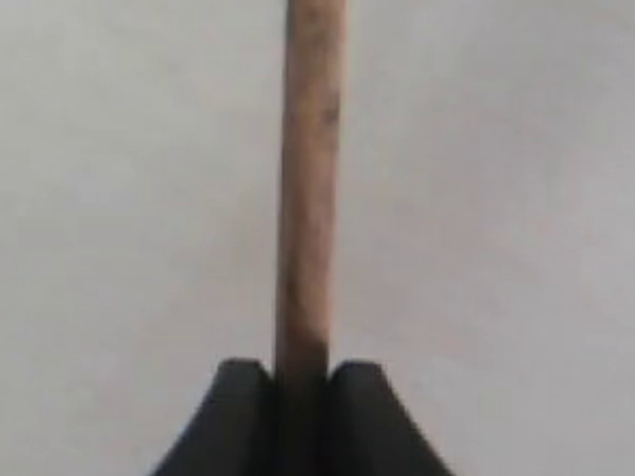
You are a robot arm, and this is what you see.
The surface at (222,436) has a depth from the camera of 9.7 cm.
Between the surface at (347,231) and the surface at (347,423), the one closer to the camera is the surface at (347,423).
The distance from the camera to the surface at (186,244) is 16.1 cm.
